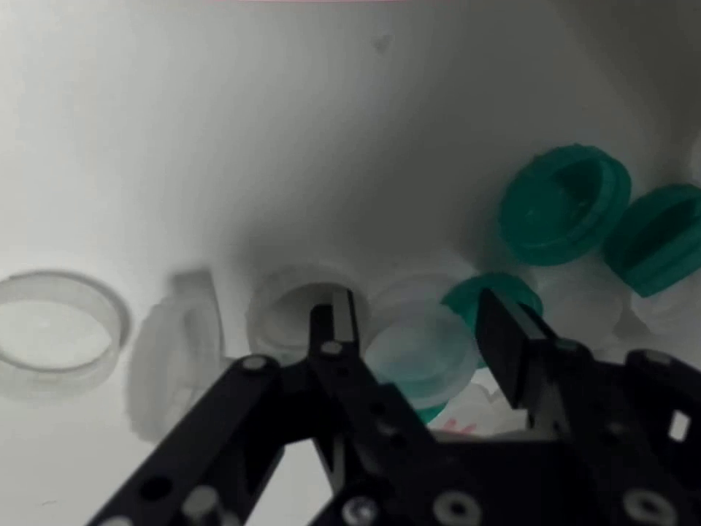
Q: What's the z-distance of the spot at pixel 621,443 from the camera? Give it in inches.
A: Approx. 3.4 inches.
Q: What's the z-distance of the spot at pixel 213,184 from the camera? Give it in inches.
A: Approx. 5.1 inches.
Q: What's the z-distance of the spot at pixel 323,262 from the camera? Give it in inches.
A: Approx. 6.2 inches.
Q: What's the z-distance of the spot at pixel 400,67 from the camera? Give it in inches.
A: Approx. 5.0 inches.
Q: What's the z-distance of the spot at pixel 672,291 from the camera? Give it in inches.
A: Approx. 8.6 inches.
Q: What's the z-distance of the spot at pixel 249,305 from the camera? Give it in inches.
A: Approx. 6.2 inches.
